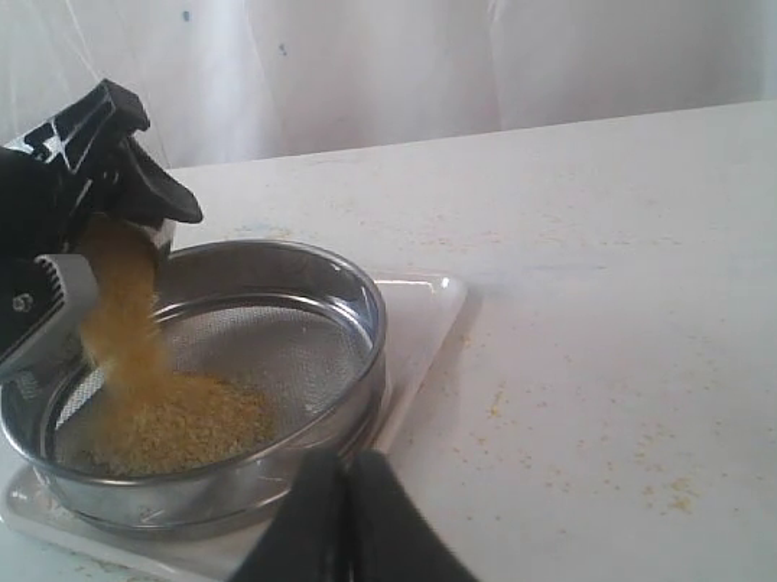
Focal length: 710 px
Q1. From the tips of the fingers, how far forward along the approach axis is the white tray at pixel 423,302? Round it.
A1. The white tray at pixel 423,302: 0.34 m.

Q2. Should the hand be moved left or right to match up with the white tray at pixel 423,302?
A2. Pretty sure it's right.

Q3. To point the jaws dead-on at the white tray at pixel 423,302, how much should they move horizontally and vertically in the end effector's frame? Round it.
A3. It's 0.06 m to the right and 0.08 m down in the gripper's frame.

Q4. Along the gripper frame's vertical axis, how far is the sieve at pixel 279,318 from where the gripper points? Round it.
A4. The gripper's vertical error to the sieve at pixel 279,318, expressed in its own frame, is 0.09 m down.

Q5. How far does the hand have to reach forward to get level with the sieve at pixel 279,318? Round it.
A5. The sieve at pixel 279,318 is 0.34 m ahead.

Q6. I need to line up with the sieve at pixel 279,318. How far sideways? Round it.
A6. Close to 0.03 m to the left.

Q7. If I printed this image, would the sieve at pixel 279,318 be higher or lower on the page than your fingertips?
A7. In the image, the sieve at pixel 279,318 appears higher than the fingertips.

